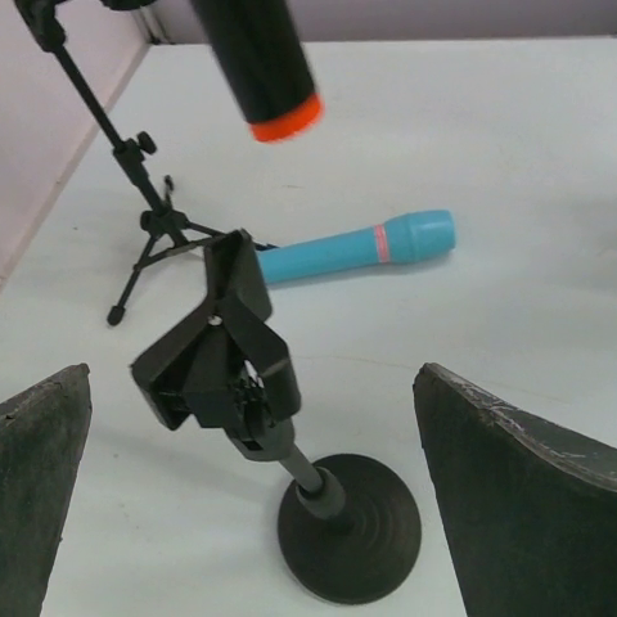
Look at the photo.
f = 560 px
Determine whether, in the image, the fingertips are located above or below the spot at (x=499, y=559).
above
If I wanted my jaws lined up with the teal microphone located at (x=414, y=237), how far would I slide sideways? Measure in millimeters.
right: 144
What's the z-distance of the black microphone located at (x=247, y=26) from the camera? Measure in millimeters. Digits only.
199
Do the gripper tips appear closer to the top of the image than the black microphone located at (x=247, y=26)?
no
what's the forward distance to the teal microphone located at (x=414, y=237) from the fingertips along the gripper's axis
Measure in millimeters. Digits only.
289
